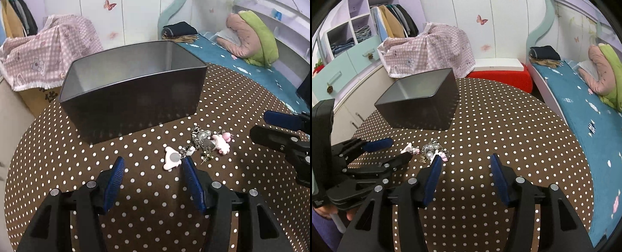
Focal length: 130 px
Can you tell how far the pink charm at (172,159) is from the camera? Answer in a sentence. It's roughly 123 mm from the lens.
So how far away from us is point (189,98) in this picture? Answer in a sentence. The camera is 139 mm from point (189,98).
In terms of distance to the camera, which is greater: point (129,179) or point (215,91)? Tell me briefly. Probably point (215,91).
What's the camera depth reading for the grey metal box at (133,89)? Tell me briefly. Depth: 106 mm.
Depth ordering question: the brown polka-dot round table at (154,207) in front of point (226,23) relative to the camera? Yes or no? yes
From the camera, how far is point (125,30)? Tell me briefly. Roughly 1099 mm from the viewpoint.
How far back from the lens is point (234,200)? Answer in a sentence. I'd estimate 60 mm.
